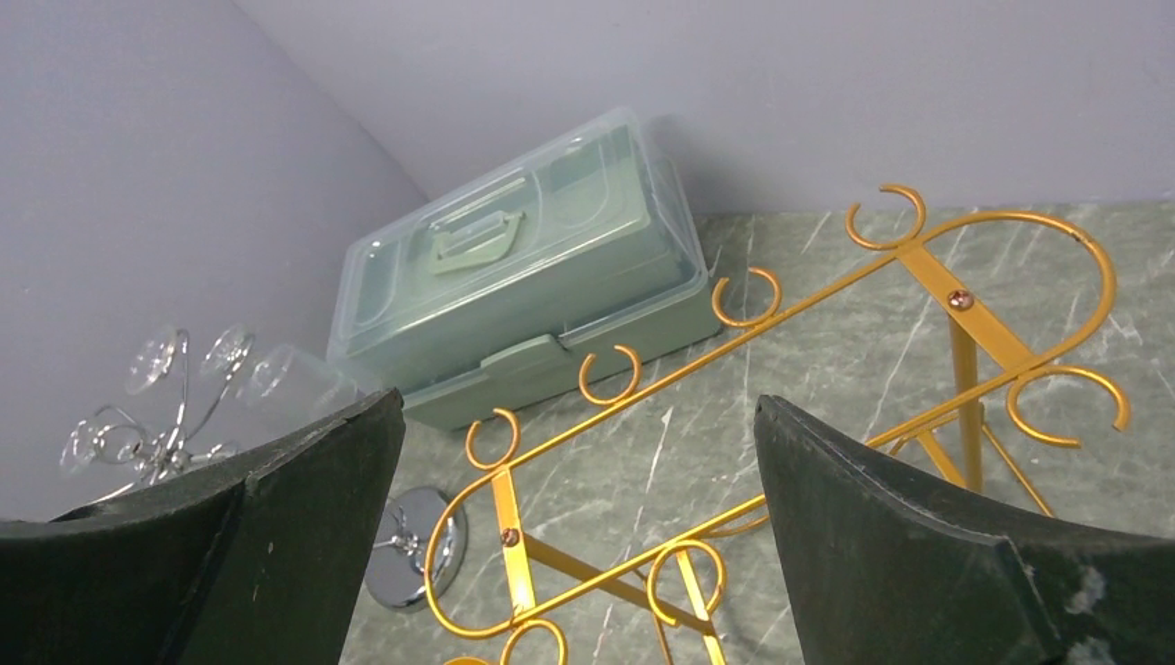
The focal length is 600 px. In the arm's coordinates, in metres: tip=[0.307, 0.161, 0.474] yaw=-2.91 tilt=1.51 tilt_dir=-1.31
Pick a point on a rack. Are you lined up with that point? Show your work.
Rack: at (981, 331)
Going straight down, the gripper lands at: (861, 652)
Offset right in the image: about 0.111 m
Offset up in the image: about 0.067 m
Image right, in the arm's axes = (cos(yaw), sin(yaw)) = (cos(-2.91), sin(-2.91)) = (-0.973, -0.230)
Image up, in the arm's axes = (-sin(yaw), cos(yaw)) = (0.230, -0.973)
Move = offset right * image right + offset up * image up = 0.111 * (-0.973, -0.230) + 0.067 * (0.230, -0.973) = (-0.093, -0.091) m
Goal = tip + move = (0.307, 0.161) + (-0.093, -0.091) = (0.214, 0.070) m
Length of the move = sqrt((-0.093)^2 + (-0.091)^2) = 0.130 m
Lined up (within 0.02 m)? 0.130 >= 0.02, so no
